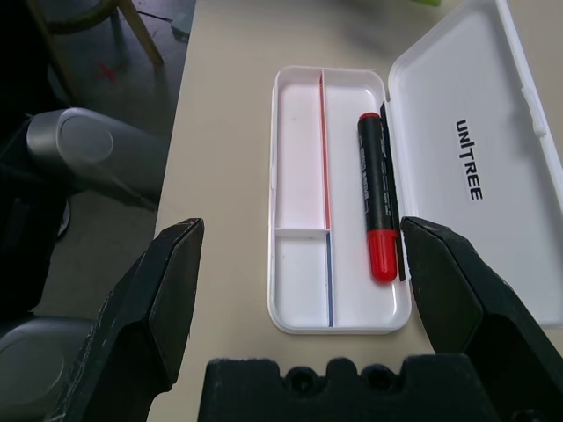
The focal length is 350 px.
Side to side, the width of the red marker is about 0.7in.
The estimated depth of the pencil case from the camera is 7.7in.
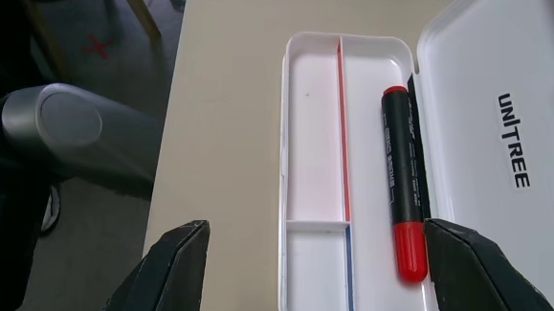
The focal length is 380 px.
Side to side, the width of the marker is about 0.7in.
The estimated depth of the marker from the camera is 8.6in.
